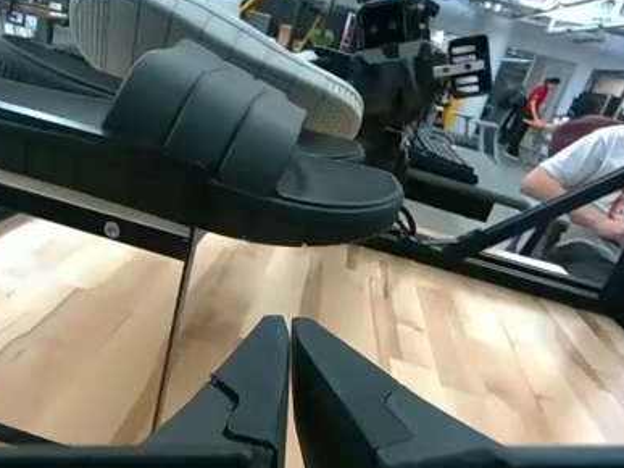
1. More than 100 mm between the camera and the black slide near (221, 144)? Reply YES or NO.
YES
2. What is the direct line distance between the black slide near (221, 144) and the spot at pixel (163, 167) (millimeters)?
26 mm
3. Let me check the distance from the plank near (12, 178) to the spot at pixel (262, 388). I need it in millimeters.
189 mm
